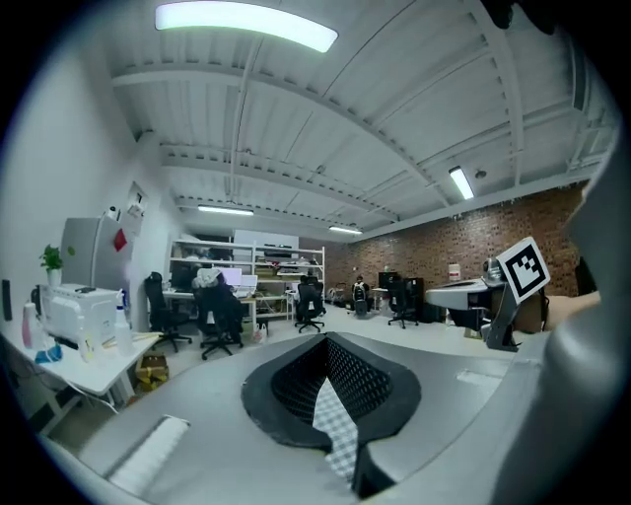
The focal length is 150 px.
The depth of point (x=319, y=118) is 51.6 inches.
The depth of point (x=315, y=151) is 71.8 inches.
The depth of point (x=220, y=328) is 59.8 inches.
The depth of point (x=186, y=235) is 116.6 inches.
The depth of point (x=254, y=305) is 90.9 inches.
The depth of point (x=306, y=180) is 99.4 inches.
